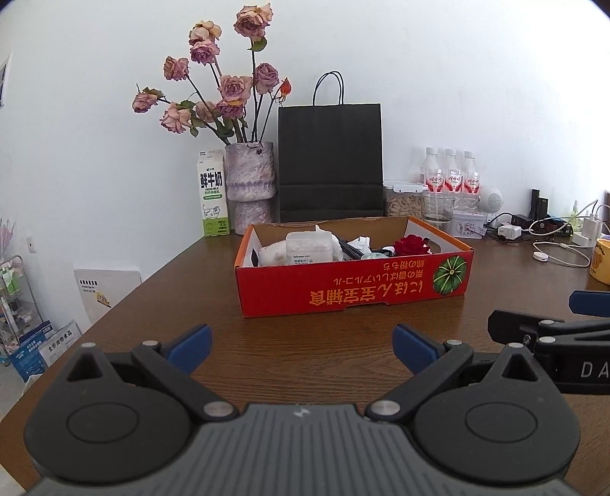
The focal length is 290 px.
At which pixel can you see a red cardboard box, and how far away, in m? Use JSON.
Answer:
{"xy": [351, 292], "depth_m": 0.355}

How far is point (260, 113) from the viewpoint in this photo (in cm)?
72.5

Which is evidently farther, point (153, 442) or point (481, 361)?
point (481, 361)

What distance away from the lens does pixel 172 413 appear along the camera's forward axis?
53 millimetres

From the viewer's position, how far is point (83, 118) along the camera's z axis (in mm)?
761

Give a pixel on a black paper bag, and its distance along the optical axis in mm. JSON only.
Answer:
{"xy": [330, 164], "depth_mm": 663}

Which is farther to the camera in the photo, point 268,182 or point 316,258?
point 268,182

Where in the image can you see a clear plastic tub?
(309, 248)

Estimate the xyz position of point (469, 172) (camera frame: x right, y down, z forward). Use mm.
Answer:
(477, -239, 690)

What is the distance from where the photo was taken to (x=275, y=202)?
29.67 inches

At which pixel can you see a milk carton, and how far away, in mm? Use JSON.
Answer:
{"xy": [212, 193], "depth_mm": 723}

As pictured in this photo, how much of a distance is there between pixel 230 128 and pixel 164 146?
0.974ft

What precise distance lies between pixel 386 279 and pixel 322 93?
1.945 ft

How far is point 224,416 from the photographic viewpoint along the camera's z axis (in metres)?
0.056

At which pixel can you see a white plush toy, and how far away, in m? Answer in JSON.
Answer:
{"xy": [273, 254], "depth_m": 0.461}

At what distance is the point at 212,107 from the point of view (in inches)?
25.48

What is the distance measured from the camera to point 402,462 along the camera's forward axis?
0.041m

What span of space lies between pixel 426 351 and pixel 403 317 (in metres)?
0.257

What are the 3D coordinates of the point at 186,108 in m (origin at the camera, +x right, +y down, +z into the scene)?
(-0.272, -0.343, 0.561)

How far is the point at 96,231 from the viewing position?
2.986 feet

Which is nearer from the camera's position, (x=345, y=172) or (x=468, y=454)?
(x=468, y=454)

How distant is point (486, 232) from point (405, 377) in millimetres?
625
